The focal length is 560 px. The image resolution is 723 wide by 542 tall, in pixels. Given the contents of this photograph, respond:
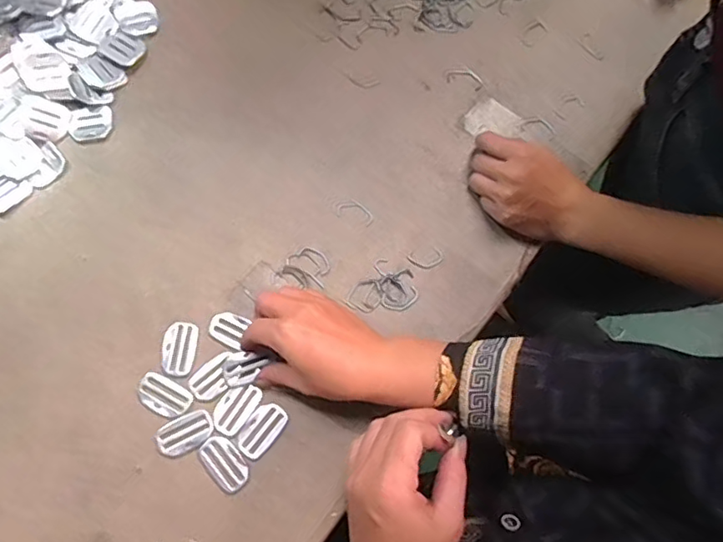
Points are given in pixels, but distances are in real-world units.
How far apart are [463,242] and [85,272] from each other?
0.339m

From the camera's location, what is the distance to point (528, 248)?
0.517 metres

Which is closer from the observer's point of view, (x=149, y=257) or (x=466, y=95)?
(x=149, y=257)

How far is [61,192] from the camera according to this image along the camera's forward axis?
1.698 ft

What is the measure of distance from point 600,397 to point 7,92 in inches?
22.50

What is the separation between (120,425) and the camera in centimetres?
45.8

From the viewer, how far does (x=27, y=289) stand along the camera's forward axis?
1.603 ft

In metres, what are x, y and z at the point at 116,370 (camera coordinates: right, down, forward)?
(-0.206, 0.084, 0.472)

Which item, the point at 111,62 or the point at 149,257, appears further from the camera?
the point at 111,62

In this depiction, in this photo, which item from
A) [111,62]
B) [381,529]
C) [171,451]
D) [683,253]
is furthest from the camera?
[111,62]

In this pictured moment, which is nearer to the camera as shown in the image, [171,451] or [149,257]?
[171,451]

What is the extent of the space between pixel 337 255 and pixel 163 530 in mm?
265

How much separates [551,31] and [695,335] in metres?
0.387

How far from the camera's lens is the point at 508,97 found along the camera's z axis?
56.5 centimetres

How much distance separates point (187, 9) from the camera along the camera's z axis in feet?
1.905

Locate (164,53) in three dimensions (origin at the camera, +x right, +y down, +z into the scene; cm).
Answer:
(-19.9, -22.0, 56.7)

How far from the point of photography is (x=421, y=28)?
22.99 inches

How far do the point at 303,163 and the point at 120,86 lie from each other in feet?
0.652

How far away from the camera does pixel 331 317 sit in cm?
42.6

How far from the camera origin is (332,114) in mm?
547

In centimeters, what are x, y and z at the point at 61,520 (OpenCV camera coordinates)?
(-23.4, 19.5, 43.7)

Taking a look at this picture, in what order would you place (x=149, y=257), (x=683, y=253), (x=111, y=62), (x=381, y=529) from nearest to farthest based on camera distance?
(x=381, y=529) → (x=683, y=253) → (x=149, y=257) → (x=111, y=62)

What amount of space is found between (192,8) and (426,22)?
243mm
